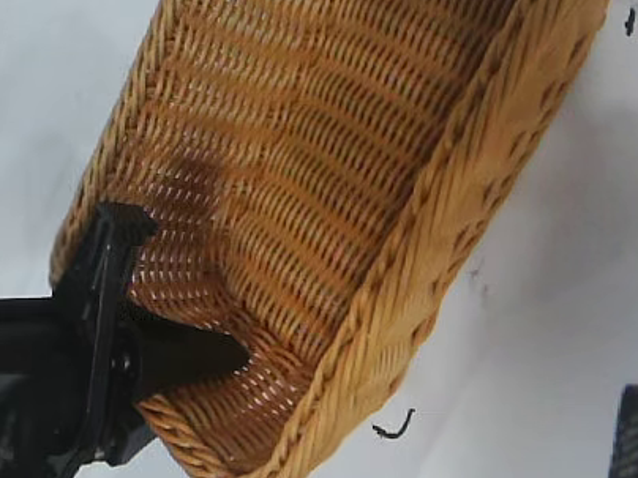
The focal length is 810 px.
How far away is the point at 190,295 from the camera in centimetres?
43.8

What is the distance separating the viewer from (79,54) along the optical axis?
0.56 meters

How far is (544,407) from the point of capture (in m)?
0.33

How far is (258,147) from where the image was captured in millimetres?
439

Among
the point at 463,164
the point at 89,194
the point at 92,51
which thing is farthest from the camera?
the point at 92,51

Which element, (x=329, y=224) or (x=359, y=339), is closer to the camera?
(x=359, y=339)

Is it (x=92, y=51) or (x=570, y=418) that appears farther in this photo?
(x=92, y=51)

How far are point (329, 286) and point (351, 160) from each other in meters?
0.07

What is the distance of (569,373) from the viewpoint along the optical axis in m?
0.33

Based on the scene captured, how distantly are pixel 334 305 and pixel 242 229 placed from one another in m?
0.08

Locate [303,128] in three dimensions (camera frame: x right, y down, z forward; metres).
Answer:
(-0.007, -0.059, 0.427)

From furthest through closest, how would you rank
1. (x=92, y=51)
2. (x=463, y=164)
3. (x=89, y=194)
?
(x=92, y=51), (x=89, y=194), (x=463, y=164)

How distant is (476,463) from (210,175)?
200 millimetres

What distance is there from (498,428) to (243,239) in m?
0.18

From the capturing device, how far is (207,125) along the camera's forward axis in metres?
0.42

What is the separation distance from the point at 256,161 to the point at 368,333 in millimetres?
182

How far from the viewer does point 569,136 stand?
1.091 feet

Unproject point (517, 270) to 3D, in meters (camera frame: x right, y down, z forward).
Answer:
(0.085, 0.013, 0.343)

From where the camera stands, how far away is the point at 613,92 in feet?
1.06

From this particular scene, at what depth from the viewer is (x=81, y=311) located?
32.8 cm

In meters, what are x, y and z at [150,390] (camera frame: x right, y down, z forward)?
(-0.069, 0.062, 0.336)

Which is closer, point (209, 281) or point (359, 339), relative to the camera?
point (359, 339)

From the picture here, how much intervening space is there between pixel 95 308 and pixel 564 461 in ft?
0.64
